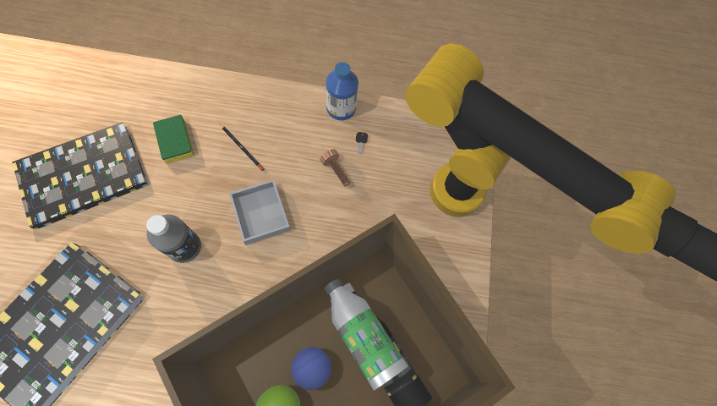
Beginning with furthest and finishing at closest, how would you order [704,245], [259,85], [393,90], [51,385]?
1. [393,90]
2. [259,85]
3. [51,385]
4. [704,245]

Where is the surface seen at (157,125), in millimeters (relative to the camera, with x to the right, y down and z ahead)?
(-405, -156, 871)

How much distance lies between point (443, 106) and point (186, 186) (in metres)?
0.531

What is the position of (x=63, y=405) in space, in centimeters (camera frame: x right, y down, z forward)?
(-48.4, 33.2, 70.9)

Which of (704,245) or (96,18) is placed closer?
(704,245)

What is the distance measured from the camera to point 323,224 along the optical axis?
2.768ft

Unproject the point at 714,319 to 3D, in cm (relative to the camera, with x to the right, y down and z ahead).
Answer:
(131.4, 43.0, 159.6)

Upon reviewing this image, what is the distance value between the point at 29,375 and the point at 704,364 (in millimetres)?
1976

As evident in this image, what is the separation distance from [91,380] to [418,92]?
71.0cm

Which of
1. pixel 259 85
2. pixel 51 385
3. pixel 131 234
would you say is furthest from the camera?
pixel 259 85

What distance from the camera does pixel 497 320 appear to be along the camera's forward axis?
1.547 metres

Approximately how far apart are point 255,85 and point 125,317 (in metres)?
0.530

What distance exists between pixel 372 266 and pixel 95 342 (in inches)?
19.13

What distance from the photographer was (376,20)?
1.996 meters

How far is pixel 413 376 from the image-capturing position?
70.2cm

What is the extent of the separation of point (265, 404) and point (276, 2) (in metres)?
1.833

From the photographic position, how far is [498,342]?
1.522 meters

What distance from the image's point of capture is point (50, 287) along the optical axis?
29.28 inches

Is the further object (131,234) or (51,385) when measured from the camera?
(131,234)

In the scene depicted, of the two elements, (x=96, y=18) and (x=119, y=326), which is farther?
(x=96, y=18)

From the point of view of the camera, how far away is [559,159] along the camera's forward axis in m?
0.607

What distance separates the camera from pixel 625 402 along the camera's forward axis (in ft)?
4.845

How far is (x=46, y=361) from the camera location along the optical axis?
2.305 ft
